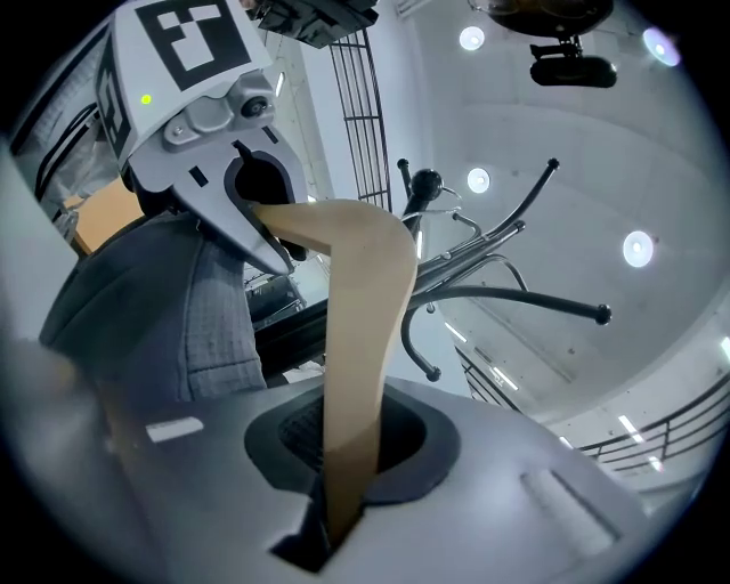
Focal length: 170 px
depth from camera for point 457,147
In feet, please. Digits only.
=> 11.0
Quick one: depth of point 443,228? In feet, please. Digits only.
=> 15.8
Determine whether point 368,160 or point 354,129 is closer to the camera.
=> point 354,129
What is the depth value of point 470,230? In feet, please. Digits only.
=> 14.4
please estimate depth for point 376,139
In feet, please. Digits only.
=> 9.2
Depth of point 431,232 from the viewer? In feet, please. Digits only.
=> 16.5
